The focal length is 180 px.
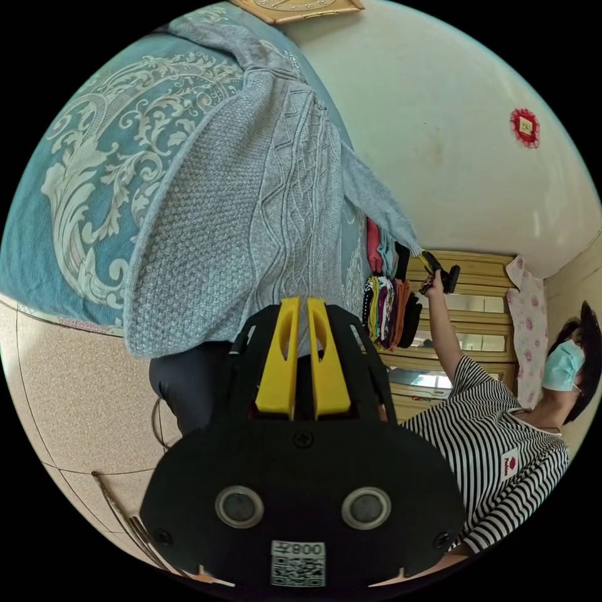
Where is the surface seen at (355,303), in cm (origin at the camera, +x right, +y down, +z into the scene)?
(34.4, -2.5, 112.6)

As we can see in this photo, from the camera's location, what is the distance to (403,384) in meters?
2.19

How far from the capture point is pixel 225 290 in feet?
0.81

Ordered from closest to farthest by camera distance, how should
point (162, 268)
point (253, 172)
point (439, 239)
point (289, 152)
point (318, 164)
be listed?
point (162, 268)
point (253, 172)
point (289, 152)
point (318, 164)
point (439, 239)

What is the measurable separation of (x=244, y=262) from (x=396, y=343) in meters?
1.43

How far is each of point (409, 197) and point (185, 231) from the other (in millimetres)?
2082

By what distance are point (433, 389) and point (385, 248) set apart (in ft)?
6.99

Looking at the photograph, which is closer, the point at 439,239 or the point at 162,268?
the point at 162,268

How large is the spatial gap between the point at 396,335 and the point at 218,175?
1.48 metres

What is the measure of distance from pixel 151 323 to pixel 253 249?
0.668ft

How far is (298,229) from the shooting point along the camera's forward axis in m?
0.44

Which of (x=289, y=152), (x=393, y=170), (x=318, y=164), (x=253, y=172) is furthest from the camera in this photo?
(x=393, y=170)

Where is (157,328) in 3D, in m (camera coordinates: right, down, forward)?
(-0.183, 0.027, 0.176)

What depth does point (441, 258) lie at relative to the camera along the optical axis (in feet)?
6.96

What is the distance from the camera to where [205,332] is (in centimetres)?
22.9

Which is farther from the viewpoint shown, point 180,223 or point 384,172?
point 384,172

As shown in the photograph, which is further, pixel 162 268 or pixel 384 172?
pixel 384 172

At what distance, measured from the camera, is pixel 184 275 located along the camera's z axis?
0.649 ft

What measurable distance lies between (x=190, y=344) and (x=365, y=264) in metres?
1.46

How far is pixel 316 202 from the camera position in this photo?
53.7 centimetres

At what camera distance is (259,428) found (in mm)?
50

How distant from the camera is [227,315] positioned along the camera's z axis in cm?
25.7

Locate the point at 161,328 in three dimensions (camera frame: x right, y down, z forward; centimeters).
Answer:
(-18.0, 2.7, 18.0)
